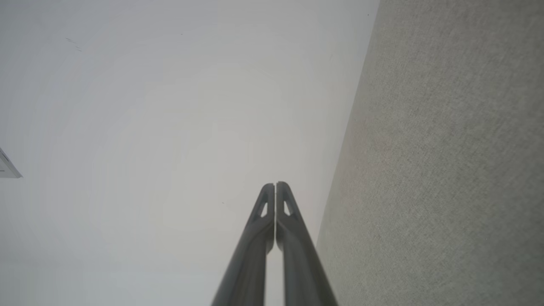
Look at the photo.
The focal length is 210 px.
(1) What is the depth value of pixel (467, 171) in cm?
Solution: 14.2 centimetres.
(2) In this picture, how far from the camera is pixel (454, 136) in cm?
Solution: 15.4 centimetres.
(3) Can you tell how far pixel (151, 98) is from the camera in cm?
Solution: 48.7 centimetres.
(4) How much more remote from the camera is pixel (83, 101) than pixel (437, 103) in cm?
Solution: 30.2 centimetres.
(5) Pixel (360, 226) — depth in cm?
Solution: 31.8 centimetres.
